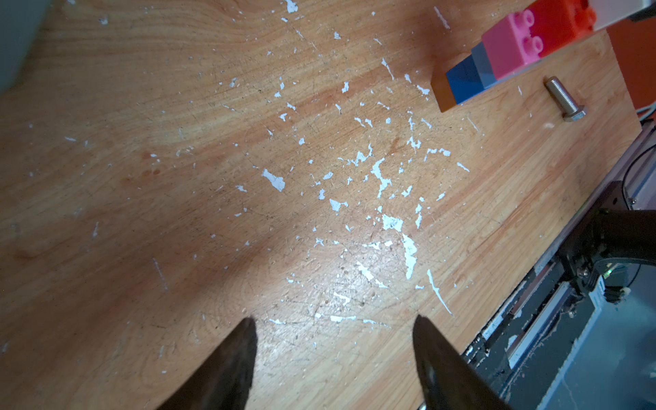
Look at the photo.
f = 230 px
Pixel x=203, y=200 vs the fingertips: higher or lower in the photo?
In the photo, pixel x=203, y=200 appears higher than the fingertips.
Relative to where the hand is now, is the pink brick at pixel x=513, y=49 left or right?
Should be right.
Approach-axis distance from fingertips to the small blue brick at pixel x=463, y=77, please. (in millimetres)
175 mm.
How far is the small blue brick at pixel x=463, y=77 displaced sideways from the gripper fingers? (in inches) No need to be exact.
Roughly 5 in to the right for the small blue brick at pixel x=463, y=77.
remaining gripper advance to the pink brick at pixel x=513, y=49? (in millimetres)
Approximately 112 mm.
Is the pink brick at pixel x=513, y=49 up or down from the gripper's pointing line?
In the gripper's frame, pointing straight at the pink brick at pixel x=513, y=49 requires the gripper to move up.
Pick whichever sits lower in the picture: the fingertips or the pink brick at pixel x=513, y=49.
In the picture, the fingertips appear lower than the pink brick at pixel x=513, y=49.
